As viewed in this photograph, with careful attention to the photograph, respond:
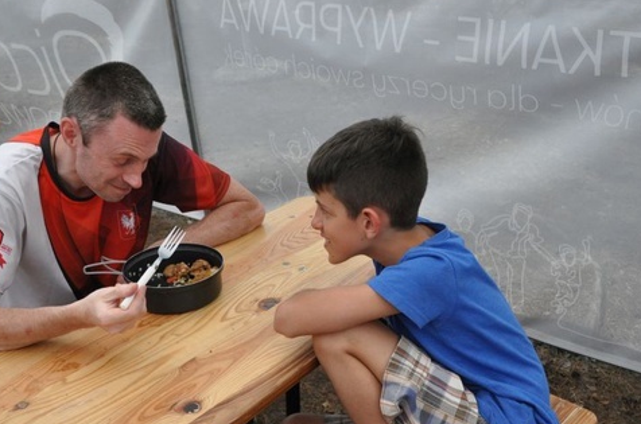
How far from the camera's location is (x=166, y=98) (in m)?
3.83

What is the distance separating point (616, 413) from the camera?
2.62 metres

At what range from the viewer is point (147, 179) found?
2020mm

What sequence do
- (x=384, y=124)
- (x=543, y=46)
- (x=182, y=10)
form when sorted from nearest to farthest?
(x=384, y=124) < (x=543, y=46) < (x=182, y=10)

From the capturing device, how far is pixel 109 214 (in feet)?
6.18

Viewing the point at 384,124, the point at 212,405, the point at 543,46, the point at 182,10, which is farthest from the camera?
the point at 182,10

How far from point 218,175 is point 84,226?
1.45 ft

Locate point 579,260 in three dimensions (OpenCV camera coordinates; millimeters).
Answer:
(995, 187, 2716)

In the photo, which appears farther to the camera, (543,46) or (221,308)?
(543,46)

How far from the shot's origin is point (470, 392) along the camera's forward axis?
54.6 inches

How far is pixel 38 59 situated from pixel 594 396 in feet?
11.9

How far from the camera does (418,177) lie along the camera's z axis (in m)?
1.51

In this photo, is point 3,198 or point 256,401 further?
point 3,198

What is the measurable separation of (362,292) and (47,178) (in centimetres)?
90

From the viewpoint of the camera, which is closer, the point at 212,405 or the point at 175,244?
the point at 212,405

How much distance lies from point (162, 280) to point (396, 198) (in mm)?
601

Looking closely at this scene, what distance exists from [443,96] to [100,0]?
2.07 metres

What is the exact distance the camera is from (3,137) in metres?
4.95

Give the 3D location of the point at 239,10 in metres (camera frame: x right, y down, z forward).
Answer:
(-0.38, -0.94, 3.31)

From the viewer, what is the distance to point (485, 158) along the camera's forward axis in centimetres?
284

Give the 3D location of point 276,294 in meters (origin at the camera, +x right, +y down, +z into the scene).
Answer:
(-0.11, 0.20, 1.68)

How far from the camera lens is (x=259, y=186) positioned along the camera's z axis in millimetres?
3716

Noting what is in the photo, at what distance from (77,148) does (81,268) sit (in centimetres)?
40
